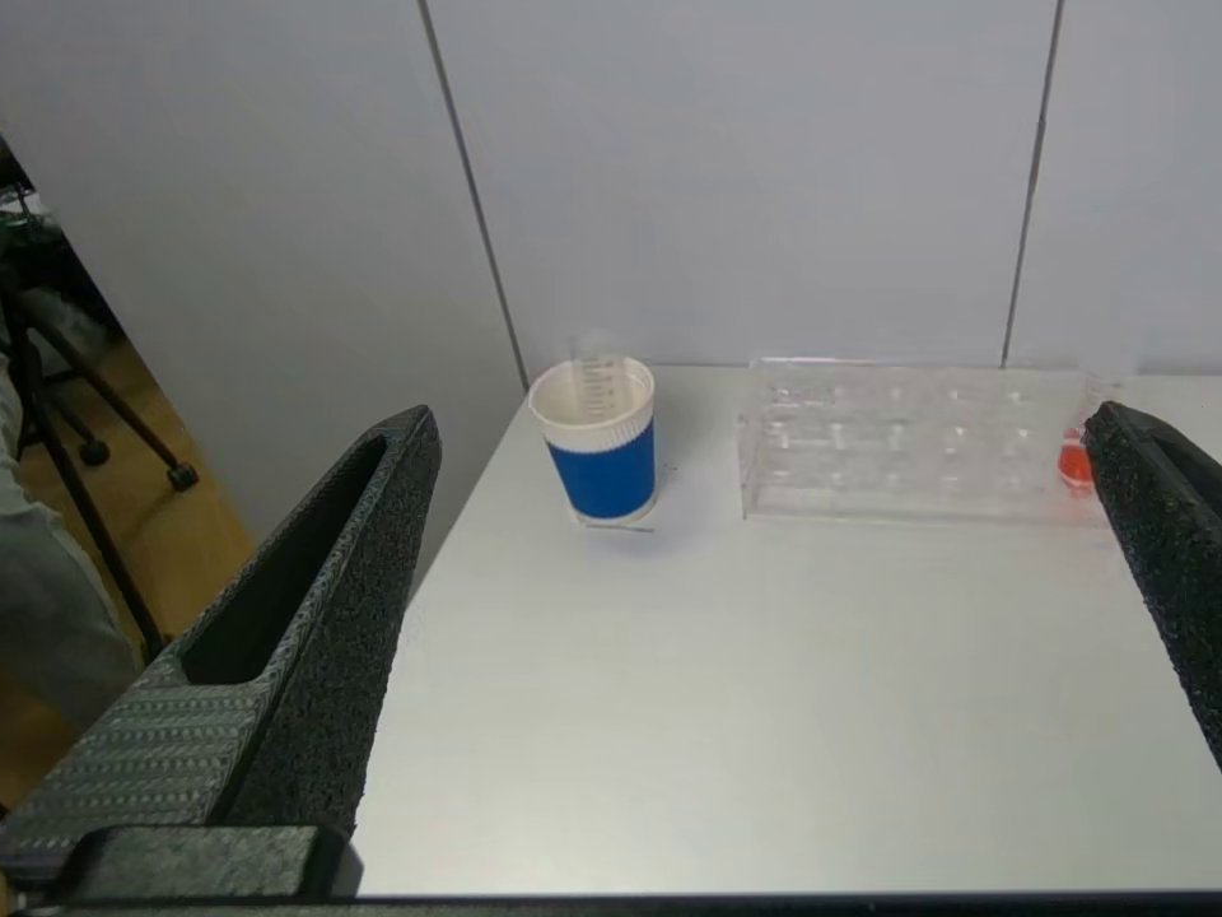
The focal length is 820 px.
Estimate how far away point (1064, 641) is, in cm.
45.4
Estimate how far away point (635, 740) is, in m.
0.433
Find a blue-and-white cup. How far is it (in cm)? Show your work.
Position in the image: (602, 450)
Endpoints: (547, 441), (654, 440)
Size in pixels = √((654 - 547)² + (441 - 440)²) = 107 px
True size ≈ 6.8 cm
Distance = focal length · true size / size in pixels = 820 · 6.8 / 107 = 52.1 cm
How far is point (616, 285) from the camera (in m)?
0.671
